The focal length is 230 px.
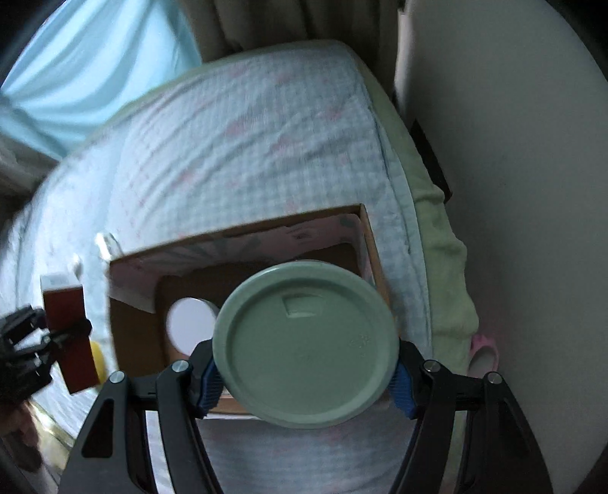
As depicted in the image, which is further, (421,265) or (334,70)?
(334,70)

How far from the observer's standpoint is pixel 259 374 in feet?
0.26

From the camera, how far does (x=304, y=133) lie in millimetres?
320

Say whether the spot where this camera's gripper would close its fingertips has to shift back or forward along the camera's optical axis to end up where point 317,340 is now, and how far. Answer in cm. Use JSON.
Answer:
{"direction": "back", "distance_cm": 5.0}

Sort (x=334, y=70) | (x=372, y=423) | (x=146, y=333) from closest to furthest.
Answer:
(x=372, y=423)
(x=146, y=333)
(x=334, y=70)

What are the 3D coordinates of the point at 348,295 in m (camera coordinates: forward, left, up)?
(0.079, -0.015, -0.012)

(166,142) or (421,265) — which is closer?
(421,265)

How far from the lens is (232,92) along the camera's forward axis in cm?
36.7

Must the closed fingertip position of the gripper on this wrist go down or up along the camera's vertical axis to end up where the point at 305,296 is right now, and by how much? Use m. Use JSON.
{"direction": "up", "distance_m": 0.024}

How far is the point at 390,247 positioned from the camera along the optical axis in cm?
26.5

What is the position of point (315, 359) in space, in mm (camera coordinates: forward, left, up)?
(79, -4, -36)

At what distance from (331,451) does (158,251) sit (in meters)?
0.32

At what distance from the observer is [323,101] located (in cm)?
33.1

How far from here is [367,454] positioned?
21.5 centimetres

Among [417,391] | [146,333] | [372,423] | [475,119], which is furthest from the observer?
[475,119]

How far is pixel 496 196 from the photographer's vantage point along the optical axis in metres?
0.29

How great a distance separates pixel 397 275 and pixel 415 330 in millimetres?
69

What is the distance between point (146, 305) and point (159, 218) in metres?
0.15

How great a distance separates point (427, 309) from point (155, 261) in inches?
12.87

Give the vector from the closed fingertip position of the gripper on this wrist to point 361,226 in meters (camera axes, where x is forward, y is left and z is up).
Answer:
(0.060, -0.048, 0.064)

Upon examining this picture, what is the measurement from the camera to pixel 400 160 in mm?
295

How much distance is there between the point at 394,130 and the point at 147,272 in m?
0.43

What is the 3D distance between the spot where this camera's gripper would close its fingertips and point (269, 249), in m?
0.13

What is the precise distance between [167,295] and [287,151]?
273mm

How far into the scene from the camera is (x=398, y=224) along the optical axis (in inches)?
10.61

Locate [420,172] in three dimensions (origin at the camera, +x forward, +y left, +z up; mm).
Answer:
(308, -180, 134)

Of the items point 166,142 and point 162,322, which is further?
point 166,142
